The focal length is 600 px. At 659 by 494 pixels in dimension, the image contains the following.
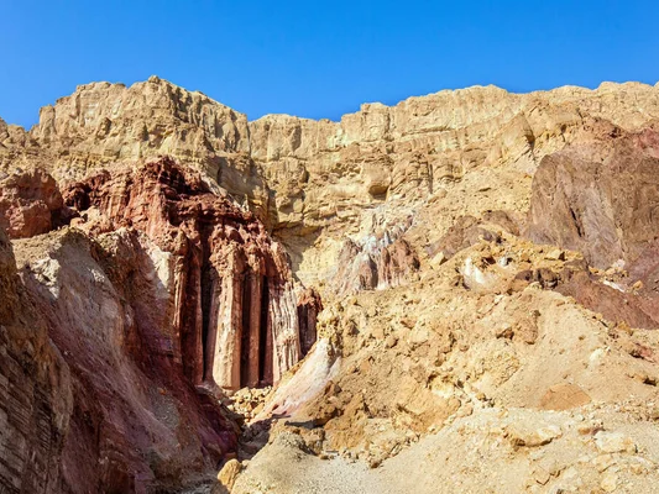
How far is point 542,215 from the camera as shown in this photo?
34681 mm

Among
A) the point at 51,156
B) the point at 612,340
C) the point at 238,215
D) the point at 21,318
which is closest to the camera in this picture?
the point at 21,318

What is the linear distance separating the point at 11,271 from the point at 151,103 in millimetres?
54238

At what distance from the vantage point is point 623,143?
1436 inches

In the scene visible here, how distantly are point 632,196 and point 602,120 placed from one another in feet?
43.8

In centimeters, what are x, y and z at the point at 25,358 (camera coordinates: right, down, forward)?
(-552, 203, 1088)

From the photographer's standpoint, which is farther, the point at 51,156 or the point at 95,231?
the point at 51,156

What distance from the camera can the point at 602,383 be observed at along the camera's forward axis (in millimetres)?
16243

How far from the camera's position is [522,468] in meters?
12.7

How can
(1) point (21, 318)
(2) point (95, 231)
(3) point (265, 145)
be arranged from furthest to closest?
(3) point (265, 145) → (2) point (95, 231) → (1) point (21, 318)

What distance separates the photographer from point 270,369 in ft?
119

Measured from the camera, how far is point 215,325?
36.2 m

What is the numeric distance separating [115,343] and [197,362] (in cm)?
1406

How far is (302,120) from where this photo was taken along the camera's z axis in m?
71.1

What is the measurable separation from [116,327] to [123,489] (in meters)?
7.14

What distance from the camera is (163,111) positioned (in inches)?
2391

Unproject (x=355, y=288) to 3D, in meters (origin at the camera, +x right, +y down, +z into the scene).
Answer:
(1.59, 2.53, 36.65)

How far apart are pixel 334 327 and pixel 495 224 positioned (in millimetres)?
14797

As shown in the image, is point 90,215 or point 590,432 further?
point 90,215

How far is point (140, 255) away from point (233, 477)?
1591 centimetres

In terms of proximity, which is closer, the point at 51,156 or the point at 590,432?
the point at 590,432

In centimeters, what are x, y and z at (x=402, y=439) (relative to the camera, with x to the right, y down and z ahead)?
(228, 602, 1874)

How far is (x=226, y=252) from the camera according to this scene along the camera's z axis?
39521 millimetres
